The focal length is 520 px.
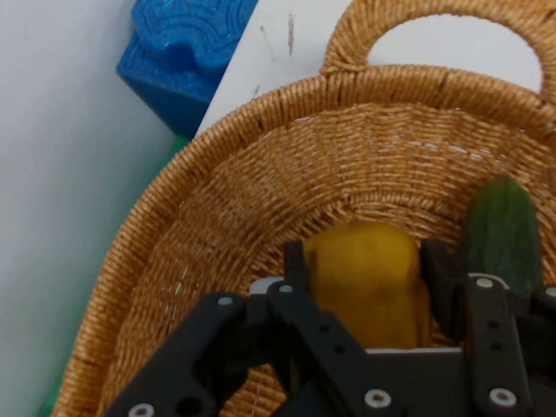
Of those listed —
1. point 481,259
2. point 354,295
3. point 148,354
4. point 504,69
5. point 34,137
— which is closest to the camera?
point 354,295

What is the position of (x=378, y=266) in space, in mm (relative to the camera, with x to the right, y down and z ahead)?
(34, 20, 180)

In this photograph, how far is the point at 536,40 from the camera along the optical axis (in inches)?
8.21

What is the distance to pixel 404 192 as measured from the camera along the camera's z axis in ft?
0.965

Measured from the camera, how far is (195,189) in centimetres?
26.4

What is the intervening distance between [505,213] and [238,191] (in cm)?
13.2

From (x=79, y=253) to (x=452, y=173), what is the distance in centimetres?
41.0

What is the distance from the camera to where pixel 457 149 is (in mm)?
276

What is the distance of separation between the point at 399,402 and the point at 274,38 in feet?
1.019

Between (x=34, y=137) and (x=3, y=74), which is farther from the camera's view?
(x=34, y=137)

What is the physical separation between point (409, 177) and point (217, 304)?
180 mm

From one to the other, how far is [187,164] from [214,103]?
0.116 m

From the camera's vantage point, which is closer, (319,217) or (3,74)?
(319,217)

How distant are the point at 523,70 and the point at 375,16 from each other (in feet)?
0.507

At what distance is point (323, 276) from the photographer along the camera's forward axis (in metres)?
0.184

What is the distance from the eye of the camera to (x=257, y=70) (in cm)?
35.8

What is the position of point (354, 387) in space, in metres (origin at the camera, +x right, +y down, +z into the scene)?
(0.014, 0.033, 0.097)

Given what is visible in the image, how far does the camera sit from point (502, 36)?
337 mm

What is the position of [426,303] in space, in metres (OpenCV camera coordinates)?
(0.050, 0.033, 0.179)

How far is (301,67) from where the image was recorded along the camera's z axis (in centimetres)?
35.2

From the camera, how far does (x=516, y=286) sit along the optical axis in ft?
0.783

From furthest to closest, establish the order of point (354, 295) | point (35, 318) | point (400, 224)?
point (35, 318) → point (400, 224) → point (354, 295)

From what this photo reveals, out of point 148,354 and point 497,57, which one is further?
point 497,57
